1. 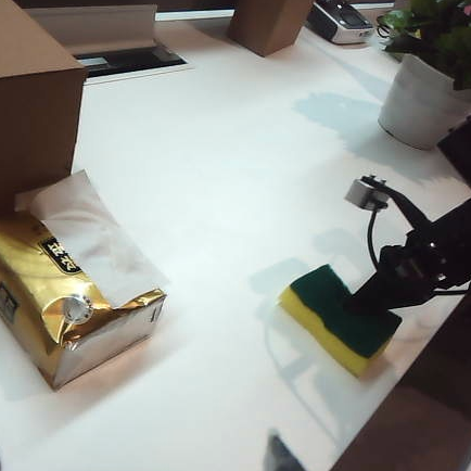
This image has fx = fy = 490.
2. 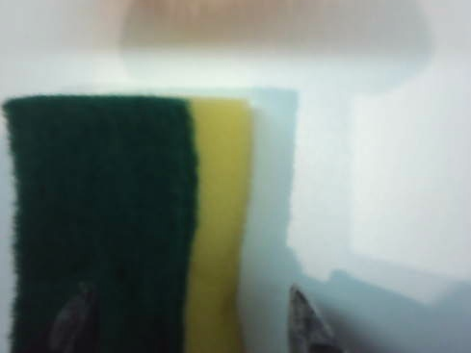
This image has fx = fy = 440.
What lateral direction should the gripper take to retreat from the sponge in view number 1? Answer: Left
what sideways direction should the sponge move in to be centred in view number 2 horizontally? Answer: Right
